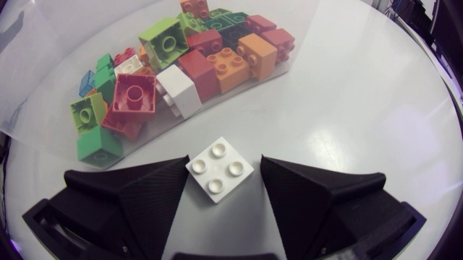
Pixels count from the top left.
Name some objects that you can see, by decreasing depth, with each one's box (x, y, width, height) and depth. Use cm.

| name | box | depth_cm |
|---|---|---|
| orange toy brick | [237, 33, 40, 48] | 11.7 |
| orange toy brick | [207, 48, 43, 46] | 11.5 |
| red toy brick | [260, 28, 35, 35] | 10.9 |
| red toy brick | [101, 105, 42, 36] | 10.6 |
| white toy brick | [156, 65, 46, 53] | 10.4 |
| red toy brick | [178, 50, 43, 53] | 9.7 |
| lime green toy brick | [77, 126, 46, 42] | 9.5 |
| white toy brick | [186, 137, 68, 67] | 9.2 |
| red toy brick | [245, 15, 32, 20] | 9.0 |
| red toy brick | [187, 29, 36, 28] | 8.5 |
| lime green toy brick | [139, 17, 50, 54] | 7.1 |
| lime green toy brick | [177, 12, 31, 25] | 7.1 |
| orange toy brick | [180, 0, 30, 19] | 6.5 |

